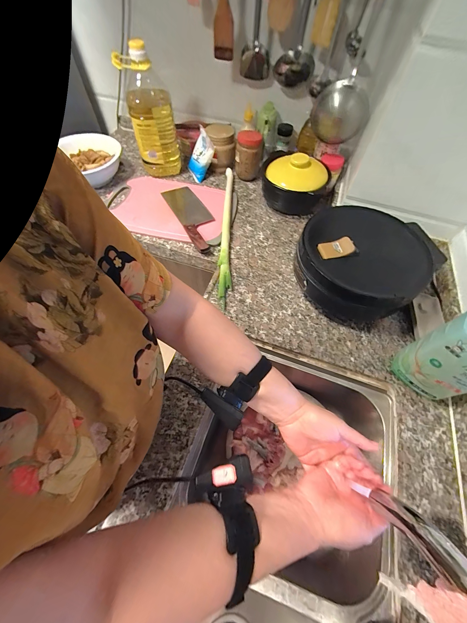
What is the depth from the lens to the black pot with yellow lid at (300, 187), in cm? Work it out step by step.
Opposite edges: (261, 178), (330, 178)
Actual span across the line of sight ≈ 22.1 cm
Apparent span = 330 − 261 = 69 px
Focal length ≈ 240 px
Depth = focal length × actual span ÷ apparent span = 240 × 22.1 ÷ 69 = 76.9 cm
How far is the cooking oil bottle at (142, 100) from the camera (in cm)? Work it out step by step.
Opposite edges: (128, 40), (170, 177)
Actual span across the line of sight ≈ 45.2 cm
Apparent span = √((170 − 128)² + (177 − 40)²) = 143 px
Depth = focal length × actual span ÷ apparent span = 240 × 45.2 ÷ 143 = 75.9 cm
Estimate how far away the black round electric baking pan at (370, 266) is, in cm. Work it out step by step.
Opposite edges: (294, 258), (446, 259)
Actual span across the line of sight ≈ 37.6 cm
Apparent span = √((446 − 294)² + (259 − 258)²) = 152 px
Depth = focal length × actual span ÷ apparent span = 240 × 37.6 ÷ 152 = 59.4 cm
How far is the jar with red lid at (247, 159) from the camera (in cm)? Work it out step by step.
Opposite edges: (250, 130), (247, 182)
Actual span across the line of sight ≈ 18.1 cm
Apparent span = √((250 − 247)² + (182 − 130)²) = 52 px
Depth = focal length × actual span ÷ apparent span = 240 × 18.1 ÷ 52 = 83.5 cm
